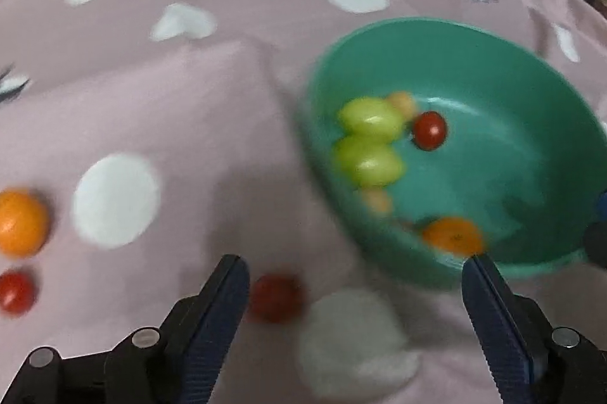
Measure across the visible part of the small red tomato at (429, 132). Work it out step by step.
Actual span ≈ 2.9 cm
Endpoints: (429, 111), (429, 150)
Apparent span = 150 − 111 = 39 px
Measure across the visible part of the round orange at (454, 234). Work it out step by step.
Actual span ≈ 3.7 cm
Endpoints: (426, 226), (484, 244)
Apparent span = √((484 − 426)² + (244 − 226)²) = 61 px
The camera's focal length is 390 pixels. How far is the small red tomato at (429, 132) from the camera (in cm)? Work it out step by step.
Distance = focal length × actual span ÷ apparent span = 390 × 2.9 ÷ 39 = 29.0 cm
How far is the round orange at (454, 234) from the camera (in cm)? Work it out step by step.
Distance = focal length × actual span ÷ apparent span = 390 × 3.7 ÷ 61 = 23.7 cm
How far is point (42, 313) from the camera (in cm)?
17.1
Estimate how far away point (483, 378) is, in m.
0.184
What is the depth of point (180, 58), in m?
0.279
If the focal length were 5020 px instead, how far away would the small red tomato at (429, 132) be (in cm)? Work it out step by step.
Distance = focal length × actual span ÷ apparent span = 5020 × 2.9 ÷ 39 = 373.3 cm
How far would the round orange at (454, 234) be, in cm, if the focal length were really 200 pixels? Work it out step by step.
Distance = focal length × actual span ÷ apparent span = 200 × 3.7 ÷ 61 = 12.1 cm
